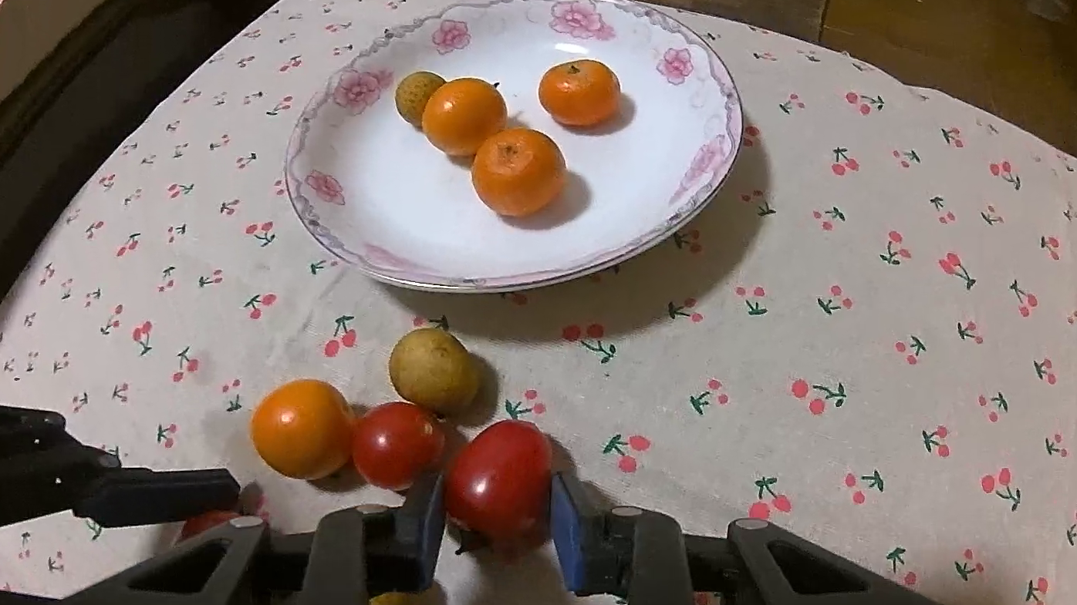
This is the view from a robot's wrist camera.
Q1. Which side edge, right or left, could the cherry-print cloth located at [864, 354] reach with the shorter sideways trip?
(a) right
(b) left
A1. a

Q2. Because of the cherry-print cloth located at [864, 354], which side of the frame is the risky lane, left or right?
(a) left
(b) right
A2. b

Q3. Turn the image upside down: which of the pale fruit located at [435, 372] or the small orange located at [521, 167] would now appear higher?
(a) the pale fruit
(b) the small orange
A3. a

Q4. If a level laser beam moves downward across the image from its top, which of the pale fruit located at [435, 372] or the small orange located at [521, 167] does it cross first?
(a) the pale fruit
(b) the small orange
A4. b

